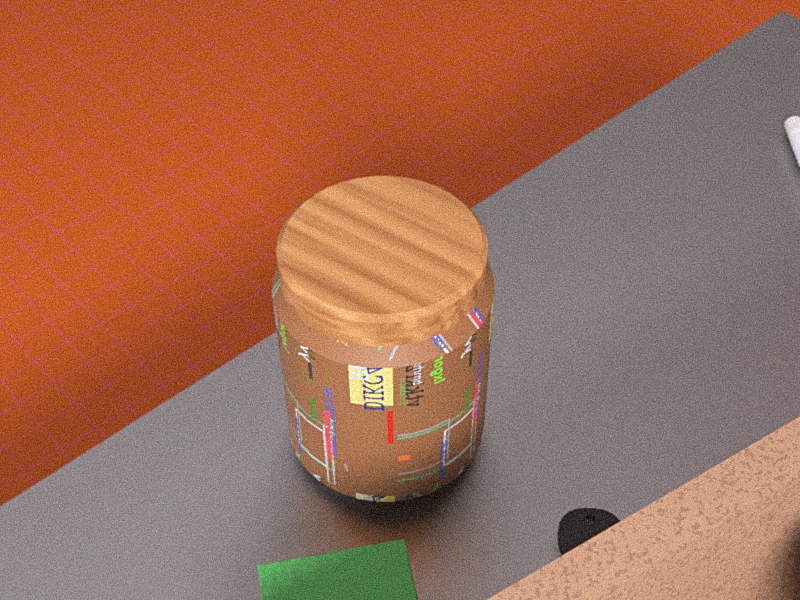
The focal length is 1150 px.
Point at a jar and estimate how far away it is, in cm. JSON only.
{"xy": [384, 335], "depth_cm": 36.0}
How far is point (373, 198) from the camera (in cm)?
39.4
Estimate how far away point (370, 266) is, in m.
0.371
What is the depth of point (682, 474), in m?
0.437
